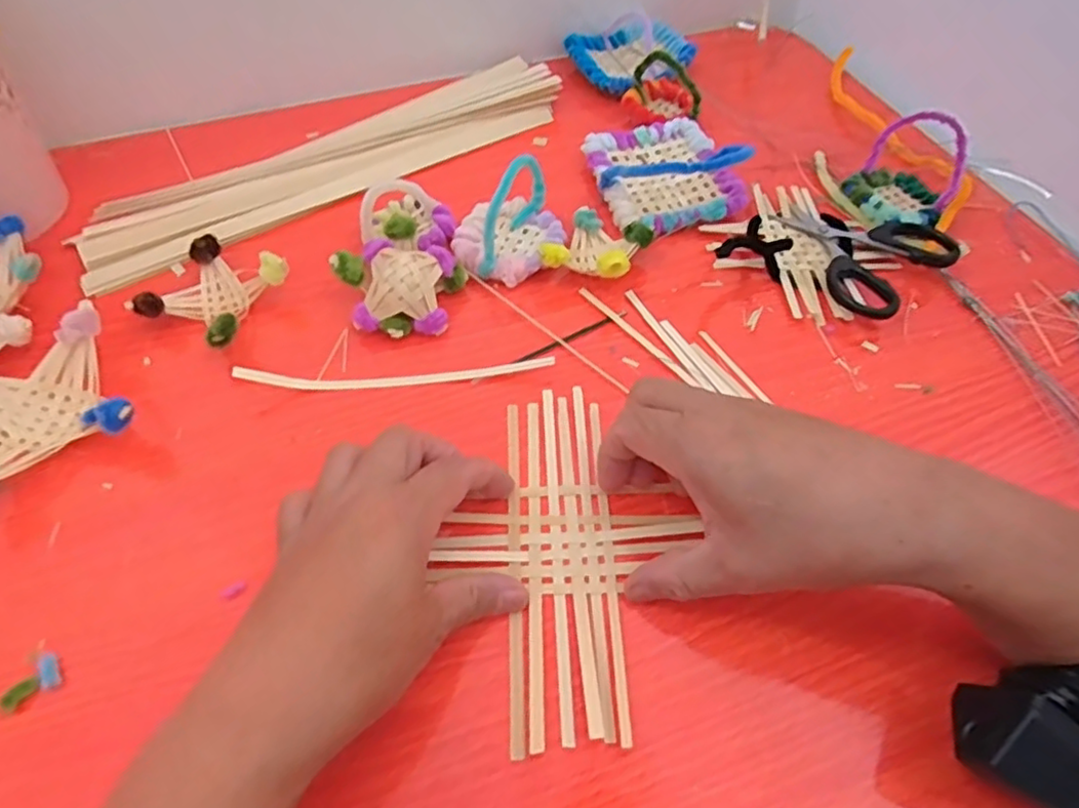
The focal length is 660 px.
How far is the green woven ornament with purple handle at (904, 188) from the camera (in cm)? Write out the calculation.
Edges: (840, 184), (961, 184)
Real size ~ 7.9 cm
Size in the image = 961 - 840 = 121 px
Depth = focal length * real size / size in the image = 660 * 7.9 / 121 = 43.1 cm
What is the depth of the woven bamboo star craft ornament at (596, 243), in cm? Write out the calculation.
Edges: (540, 246), (631, 266)
Real size ~ 5.8 cm
Size in the image = sqrt((631 - 540)**2 + (266 - 246)**2) = 93 px
Depth = focal length * real size / size in the image = 660 * 5.8 / 93 = 41.2 cm
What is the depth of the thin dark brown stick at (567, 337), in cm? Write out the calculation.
Edges: (519, 362), (609, 319)
Real size ~ 5.8 cm
Size in the image = sqrt((609 - 519)**2 + (362 - 319)**2) = 100 px
Depth = focal length * real size / size in the image = 660 * 5.8 / 100 = 38.3 cm
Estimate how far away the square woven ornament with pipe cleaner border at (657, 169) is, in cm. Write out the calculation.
Edges: (582, 151), (754, 151)
Real size ~ 11.6 cm
Size in the image = 754 - 582 = 172 px
Depth = focal length * real size / size in the image = 660 * 11.6 / 172 = 44.5 cm
